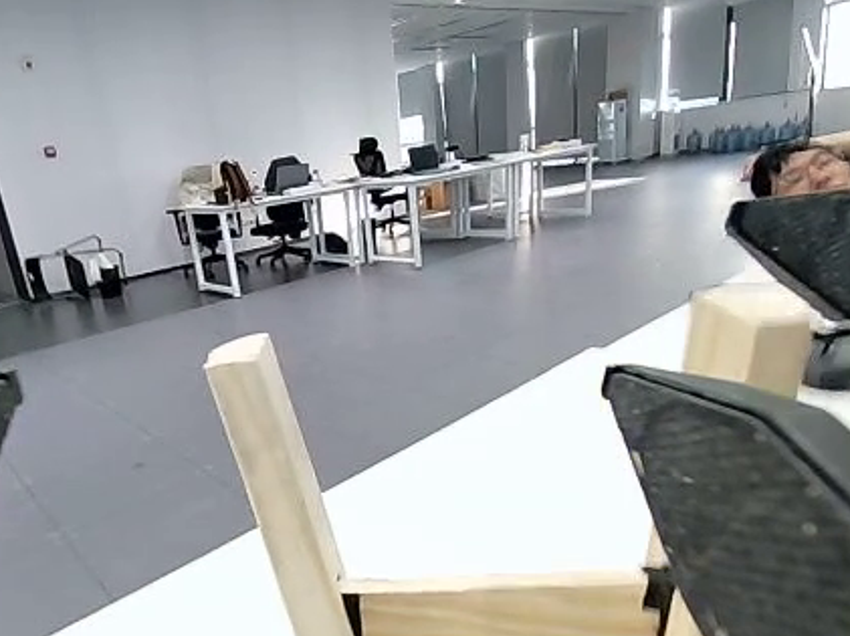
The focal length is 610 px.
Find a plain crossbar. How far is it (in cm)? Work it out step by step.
Pixel: (499, 610)
Edge pixels: (359, 614), (647, 605)
Size in the image = √((647 − 359)² + (614 − 605)²) = 288 px
Real size ≈ 9.0 cm
Depth = focal length × real size ÷ size in the image = 610 × 9.0 ÷ 288 = 19.1 cm
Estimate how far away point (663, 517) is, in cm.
8.2
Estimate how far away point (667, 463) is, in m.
0.080
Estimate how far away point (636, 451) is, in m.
0.088
